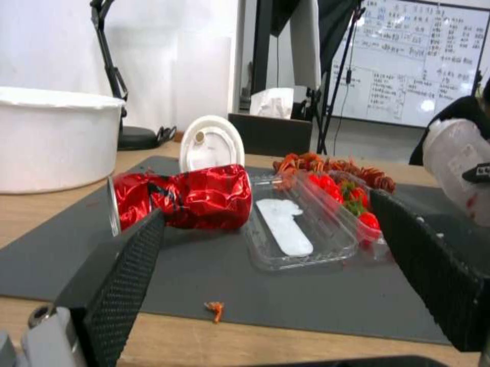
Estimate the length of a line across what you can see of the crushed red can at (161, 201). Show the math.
Physical span ≈ 12.8 cm
Opposite edges: (111, 206), (251, 195)
Apparent span = sqrt((251 - 111)^2 + (206 - 195)^2) = 140 px
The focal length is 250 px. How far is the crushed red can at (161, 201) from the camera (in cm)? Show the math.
Distance = focal length * physical span / apparent span = 250 * 12.8 / 140 = 22.9 cm
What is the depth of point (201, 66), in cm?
69.1
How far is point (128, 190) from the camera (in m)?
0.21
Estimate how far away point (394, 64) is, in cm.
235.7
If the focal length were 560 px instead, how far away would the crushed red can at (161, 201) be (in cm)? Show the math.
Distance = focal length * physical span / apparent span = 560 * 12.8 / 140 = 51.2 cm
